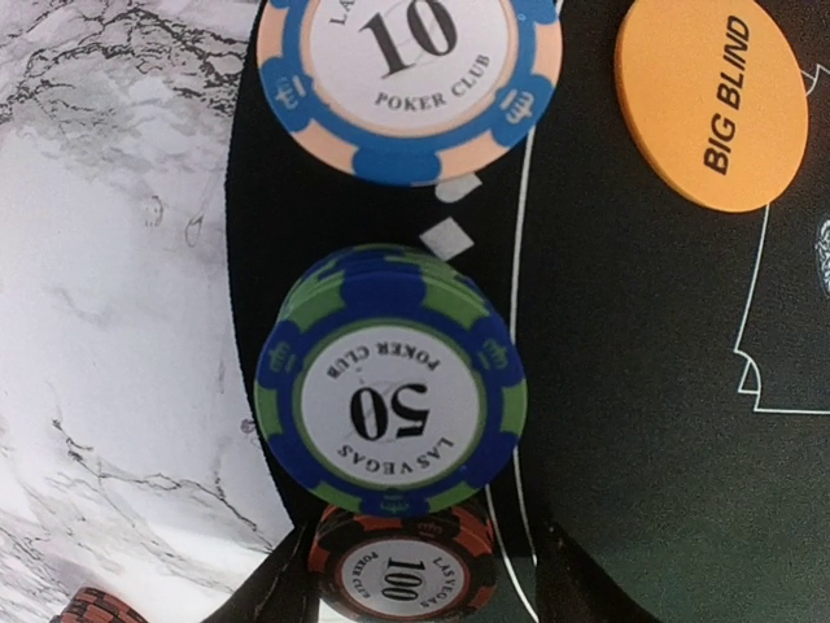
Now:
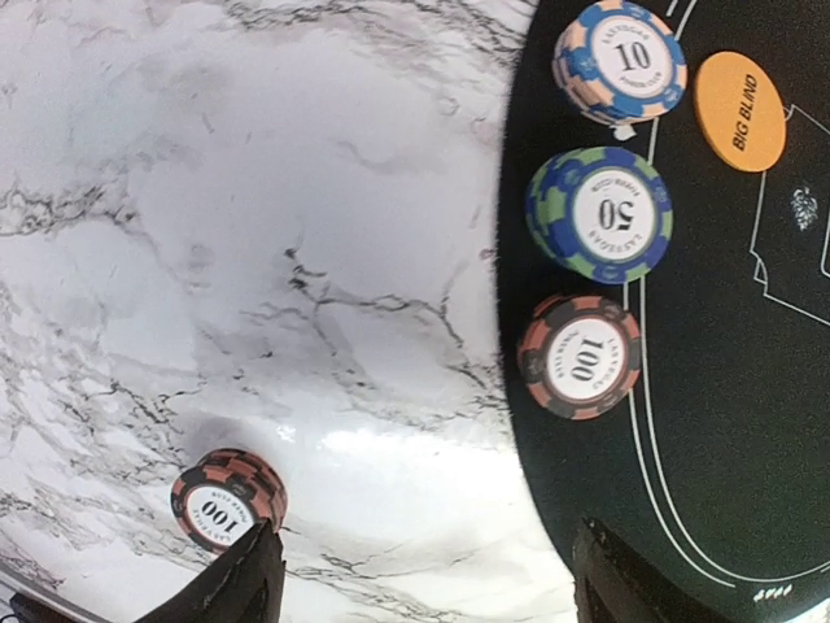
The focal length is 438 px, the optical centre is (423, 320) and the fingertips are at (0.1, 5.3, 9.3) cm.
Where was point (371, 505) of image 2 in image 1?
out of view
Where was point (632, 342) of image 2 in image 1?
[476, 558]
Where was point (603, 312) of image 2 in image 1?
[415, 531]
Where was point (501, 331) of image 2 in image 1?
[292, 520]
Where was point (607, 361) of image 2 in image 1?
[437, 581]
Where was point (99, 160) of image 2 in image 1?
out of view
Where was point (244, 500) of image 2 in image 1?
out of view
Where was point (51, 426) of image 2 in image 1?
out of view
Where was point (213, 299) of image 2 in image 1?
[22, 463]
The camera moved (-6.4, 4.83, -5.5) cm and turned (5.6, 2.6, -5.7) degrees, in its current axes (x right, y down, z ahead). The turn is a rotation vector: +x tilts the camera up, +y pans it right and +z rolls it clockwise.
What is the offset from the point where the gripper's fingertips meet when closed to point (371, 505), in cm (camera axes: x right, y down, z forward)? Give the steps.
Same point in image 1: out of view, so can't triangulate
Depth ~ 15.4 cm
Right of the camera ~ -2.0 cm
Down from the camera ~ 6.9 cm
From the fingertips = (right, down, depth) - fingertips = (-2.0, 6.9, 15.4) - (0.1, 5.3, 9.3) = (-2.1, 1.6, 6.1) cm
Would the fingertips close on that exact spot? no
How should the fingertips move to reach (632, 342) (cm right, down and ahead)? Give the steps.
Same point in image 1: (476, 558)
Lens distortion: noticeable, but triangulation still works here
With the camera's turn undone = (476, 558) rotated by (-5.6, -2.6, 5.7) degrees = (431, 619)
Parallax in y = 619 - 342 = 277 px
Pixels from centre = 619 - 320 = 299 px
Depth = (focal length * move down - pixels from centre * move ahead) / parallax = (438 * 4.83 - 299 * (-5.5)) / 277 = (2115.54 - (-1644.5)) / 277 = 3760.04 / 277 = 13.6 cm
Right of the camera ~ 7.0 cm
Down from the camera ~ 0.7 cm
From the fingertips = (right, down, depth) - fingertips = (7.0, 0.7, 13.6) - (0.1, 5.3, 9.3) = (6.9, -4.6, 4.3) cm
Would the fingertips close on that exact spot? no
